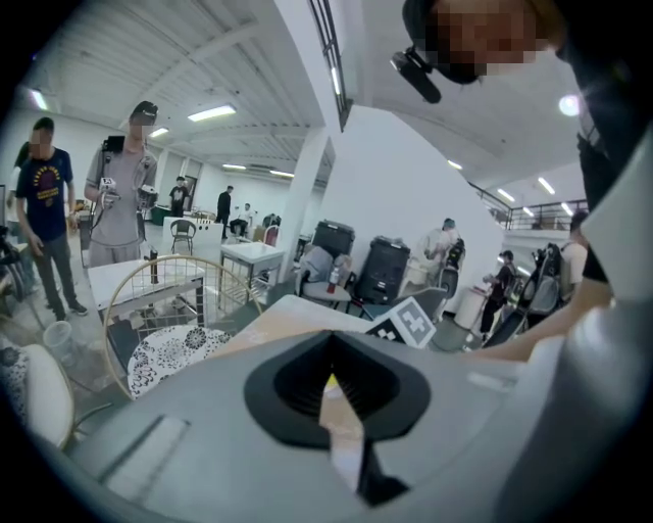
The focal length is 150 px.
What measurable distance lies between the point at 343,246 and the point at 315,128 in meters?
1.727

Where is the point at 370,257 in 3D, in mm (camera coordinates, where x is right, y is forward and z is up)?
(613, 2095, -63)

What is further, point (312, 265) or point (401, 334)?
point (312, 265)

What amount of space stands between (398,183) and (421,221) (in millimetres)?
816

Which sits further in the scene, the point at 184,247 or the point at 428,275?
the point at 184,247

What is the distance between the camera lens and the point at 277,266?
198.6 cm

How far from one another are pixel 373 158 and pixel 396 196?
0.826m

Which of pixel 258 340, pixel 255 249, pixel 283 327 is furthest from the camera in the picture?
pixel 255 249

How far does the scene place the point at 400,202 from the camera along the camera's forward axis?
2.557 meters

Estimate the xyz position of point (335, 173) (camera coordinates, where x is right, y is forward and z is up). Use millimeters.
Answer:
(154, 2694, 1511)

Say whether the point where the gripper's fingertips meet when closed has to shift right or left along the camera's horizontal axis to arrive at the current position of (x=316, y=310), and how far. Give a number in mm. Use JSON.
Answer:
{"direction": "left", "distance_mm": 49}

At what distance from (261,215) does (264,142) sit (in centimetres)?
260.9

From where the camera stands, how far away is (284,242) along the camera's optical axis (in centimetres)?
204.8

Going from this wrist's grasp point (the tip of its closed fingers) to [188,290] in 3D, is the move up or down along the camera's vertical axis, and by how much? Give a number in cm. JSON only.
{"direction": "down", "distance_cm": 19.0}

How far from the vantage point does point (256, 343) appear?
0.348 meters

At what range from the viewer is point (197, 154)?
3.684 meters

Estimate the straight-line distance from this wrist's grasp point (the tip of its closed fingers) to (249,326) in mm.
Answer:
403

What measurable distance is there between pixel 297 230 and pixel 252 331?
70.40 inches

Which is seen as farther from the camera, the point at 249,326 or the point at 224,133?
the point at 224,133

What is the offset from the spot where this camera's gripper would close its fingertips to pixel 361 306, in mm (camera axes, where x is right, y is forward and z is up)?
(486, 1979, -710)

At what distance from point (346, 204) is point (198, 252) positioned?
10.898ft

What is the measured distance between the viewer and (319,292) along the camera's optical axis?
1239mm

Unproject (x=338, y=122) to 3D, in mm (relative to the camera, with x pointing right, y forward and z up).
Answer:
(186, 2077, 2170)

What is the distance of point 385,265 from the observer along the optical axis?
2.018 metres

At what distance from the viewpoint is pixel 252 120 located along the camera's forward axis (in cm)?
213.9

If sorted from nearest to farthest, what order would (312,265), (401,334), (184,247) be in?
(401,334) < (312,265) < (184,247)

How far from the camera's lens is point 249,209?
520.0 centimetres
